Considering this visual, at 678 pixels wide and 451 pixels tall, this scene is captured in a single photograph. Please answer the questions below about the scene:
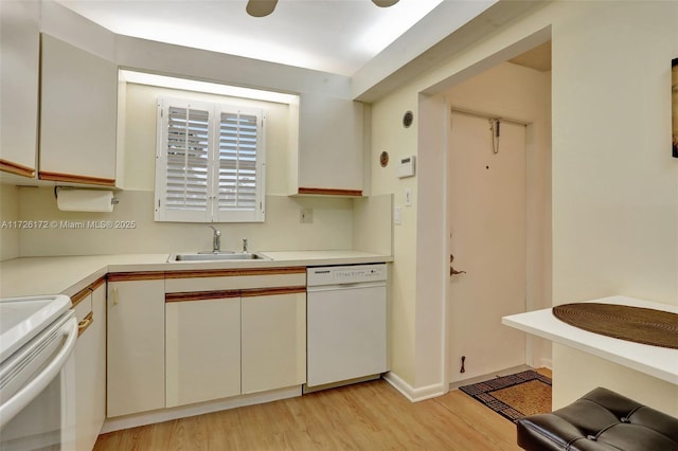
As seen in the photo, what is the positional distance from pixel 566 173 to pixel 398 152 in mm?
1240

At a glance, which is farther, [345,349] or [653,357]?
[345,349]

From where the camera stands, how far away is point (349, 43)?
8.20 feet

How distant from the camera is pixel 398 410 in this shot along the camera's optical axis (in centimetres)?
217

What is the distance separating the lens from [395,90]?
255 centimetres

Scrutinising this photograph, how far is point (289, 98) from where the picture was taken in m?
2.80

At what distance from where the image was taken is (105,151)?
211 cm

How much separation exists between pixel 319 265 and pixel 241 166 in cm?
108

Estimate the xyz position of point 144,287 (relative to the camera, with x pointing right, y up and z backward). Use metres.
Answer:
(-1.12, -0.36, -1.95)

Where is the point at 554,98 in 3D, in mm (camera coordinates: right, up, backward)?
(936, 550, -1465)

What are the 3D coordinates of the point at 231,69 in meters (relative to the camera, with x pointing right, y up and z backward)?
(-0.77, 1.11, -2.40)

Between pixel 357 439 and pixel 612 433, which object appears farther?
pixel 357 439

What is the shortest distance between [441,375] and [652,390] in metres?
1.43

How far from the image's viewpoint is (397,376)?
2.48 metres

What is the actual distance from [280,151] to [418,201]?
1.32 meters

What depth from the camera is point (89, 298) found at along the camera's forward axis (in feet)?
5.16

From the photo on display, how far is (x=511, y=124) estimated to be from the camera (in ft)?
9.08

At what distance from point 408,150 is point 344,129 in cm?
66

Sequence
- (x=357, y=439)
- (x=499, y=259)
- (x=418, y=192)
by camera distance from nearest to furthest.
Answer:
(x=357, y=439)
(x=418, y=192)
(x=499, y=259)

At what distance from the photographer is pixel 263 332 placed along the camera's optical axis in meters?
2.21

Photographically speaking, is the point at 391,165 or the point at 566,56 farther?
the point at 391,165

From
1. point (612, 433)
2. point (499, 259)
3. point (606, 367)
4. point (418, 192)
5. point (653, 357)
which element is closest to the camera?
point (653, 357)

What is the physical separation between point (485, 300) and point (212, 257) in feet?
7.06
